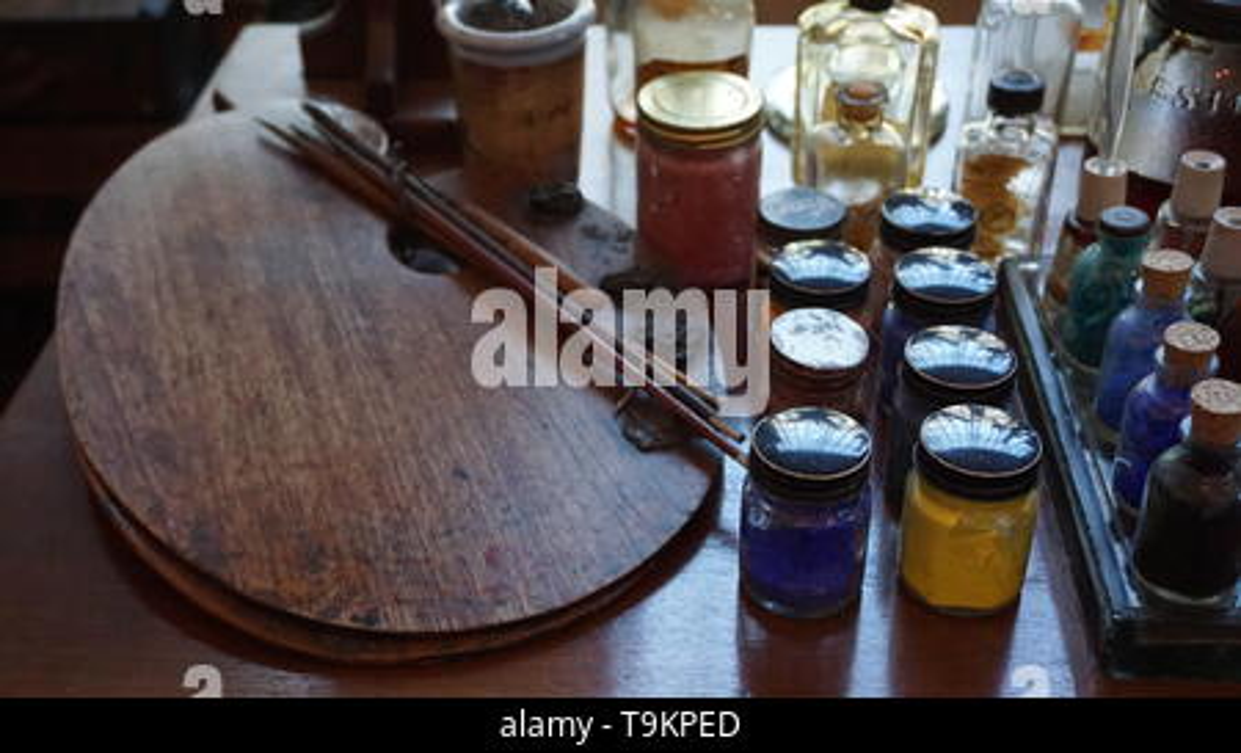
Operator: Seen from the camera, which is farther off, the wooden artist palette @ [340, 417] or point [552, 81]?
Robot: Point [552, 81].
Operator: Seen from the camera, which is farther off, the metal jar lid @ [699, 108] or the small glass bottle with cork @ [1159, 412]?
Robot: The metal jar lid.
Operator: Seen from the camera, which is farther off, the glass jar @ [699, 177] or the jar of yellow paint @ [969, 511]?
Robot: The glass jar.
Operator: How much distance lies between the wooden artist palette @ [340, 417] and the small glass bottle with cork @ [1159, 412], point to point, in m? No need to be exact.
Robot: About 0.34 m.
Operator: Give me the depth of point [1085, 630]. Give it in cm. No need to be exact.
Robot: About 95 cm.
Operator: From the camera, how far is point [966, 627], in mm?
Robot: About 947 mm.
